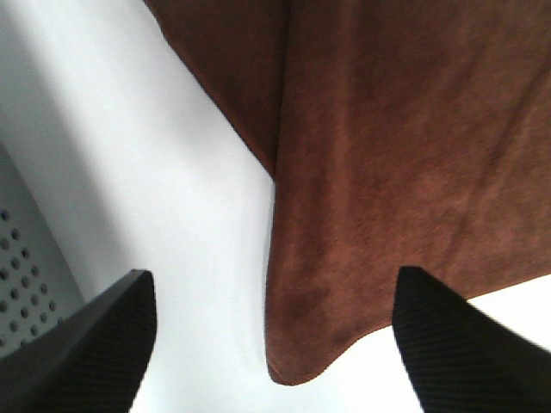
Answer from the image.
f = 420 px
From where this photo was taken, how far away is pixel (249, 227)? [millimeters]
about 248 mm

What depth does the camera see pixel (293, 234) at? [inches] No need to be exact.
about 9 in

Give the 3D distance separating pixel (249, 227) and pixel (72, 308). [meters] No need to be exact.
about 0.11 m

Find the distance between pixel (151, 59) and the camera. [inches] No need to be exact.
about 8 in

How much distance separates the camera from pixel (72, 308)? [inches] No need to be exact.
about 10 in

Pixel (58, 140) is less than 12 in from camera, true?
yes

